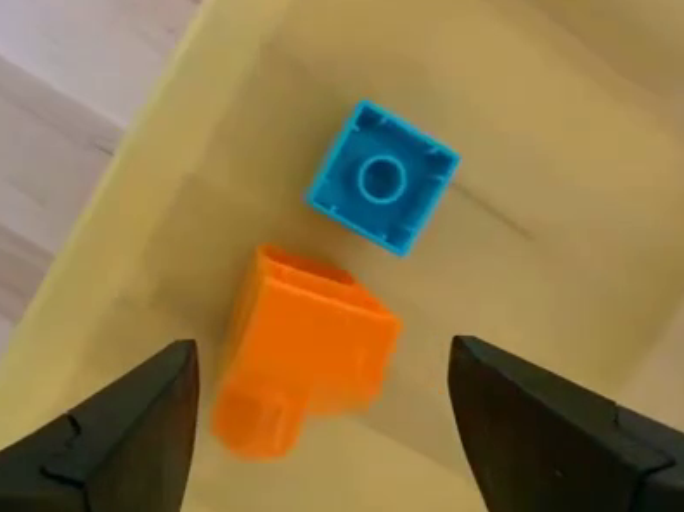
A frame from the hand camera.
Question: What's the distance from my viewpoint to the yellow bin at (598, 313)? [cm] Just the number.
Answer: 20.5

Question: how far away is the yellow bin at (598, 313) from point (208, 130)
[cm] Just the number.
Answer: 14.6

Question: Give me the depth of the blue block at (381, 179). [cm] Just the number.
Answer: 16.0

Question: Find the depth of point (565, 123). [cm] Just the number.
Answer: 19.1

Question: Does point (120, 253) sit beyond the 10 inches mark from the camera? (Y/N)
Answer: N.

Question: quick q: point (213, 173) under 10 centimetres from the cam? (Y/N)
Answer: N.

